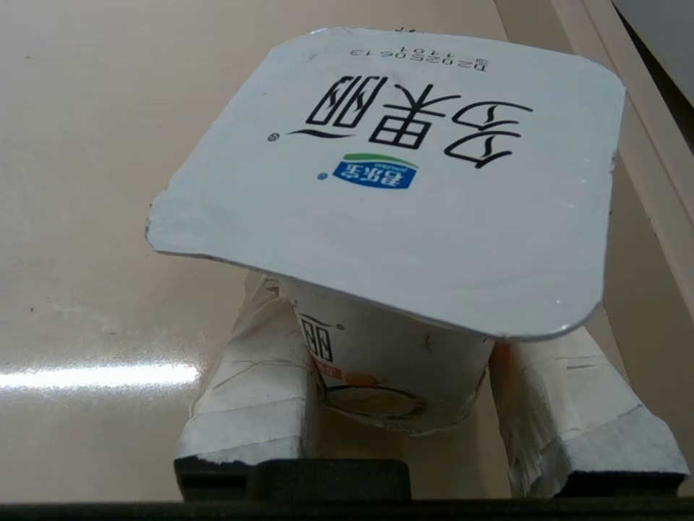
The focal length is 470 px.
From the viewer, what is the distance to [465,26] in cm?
20.9

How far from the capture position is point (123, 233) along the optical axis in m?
0.13

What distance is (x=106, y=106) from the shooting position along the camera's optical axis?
147 millimetres

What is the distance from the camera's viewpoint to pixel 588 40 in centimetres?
17.6

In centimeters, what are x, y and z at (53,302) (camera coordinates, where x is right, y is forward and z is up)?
(-7.3, 11.9, -1.1)

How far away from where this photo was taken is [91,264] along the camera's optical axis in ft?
0.41

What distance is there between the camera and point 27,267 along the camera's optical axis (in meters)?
0.12

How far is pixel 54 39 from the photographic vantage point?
0.15 meters

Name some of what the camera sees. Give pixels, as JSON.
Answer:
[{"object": "cup", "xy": [395, 218]}]

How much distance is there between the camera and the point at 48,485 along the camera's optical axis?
4.09 inches
